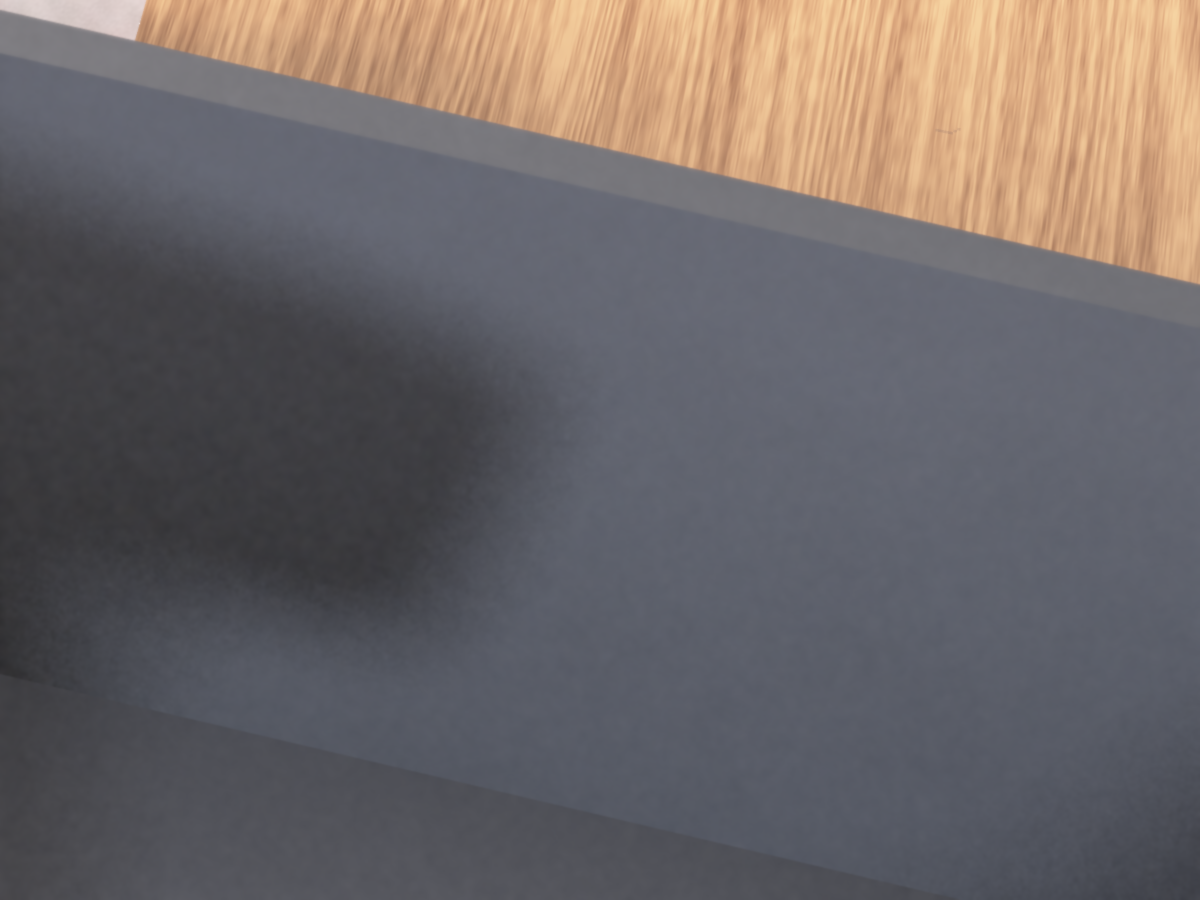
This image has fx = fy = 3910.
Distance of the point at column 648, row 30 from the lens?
829 mm
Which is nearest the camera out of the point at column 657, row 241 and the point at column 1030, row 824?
the point at column 657, row 241
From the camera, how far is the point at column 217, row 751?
706 mm
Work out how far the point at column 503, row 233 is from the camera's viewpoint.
587 mm
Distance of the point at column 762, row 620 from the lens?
651 mm
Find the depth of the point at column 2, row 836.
691 mm
